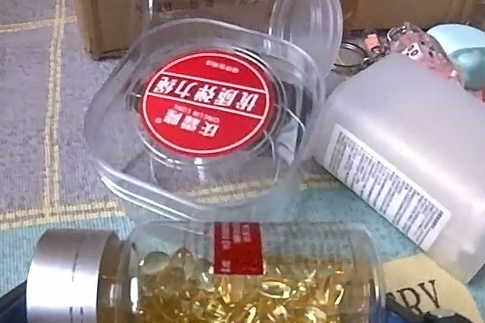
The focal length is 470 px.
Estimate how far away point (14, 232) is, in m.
0.171
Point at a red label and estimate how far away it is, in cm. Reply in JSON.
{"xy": [208, 103], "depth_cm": 15.2}
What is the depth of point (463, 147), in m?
0.150
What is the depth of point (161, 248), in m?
0.123
